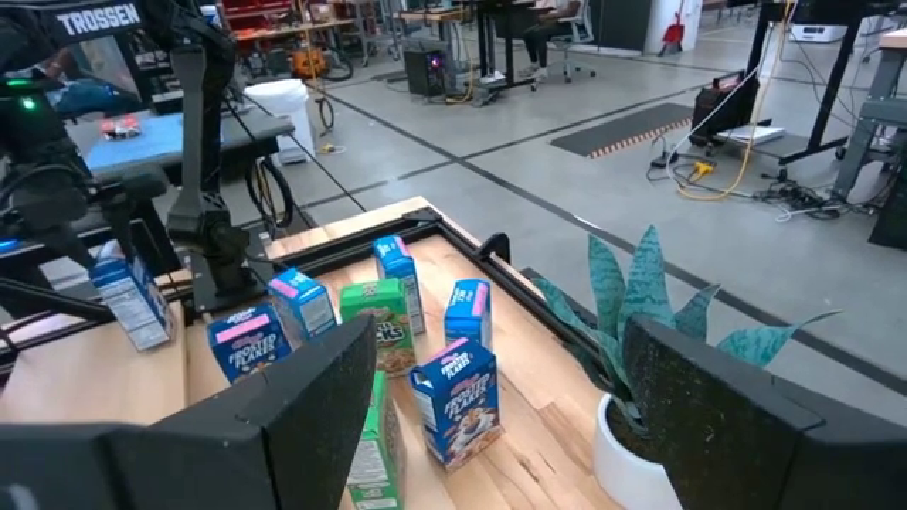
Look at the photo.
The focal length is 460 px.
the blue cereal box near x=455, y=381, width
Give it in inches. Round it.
I'd estimate 3 inches.
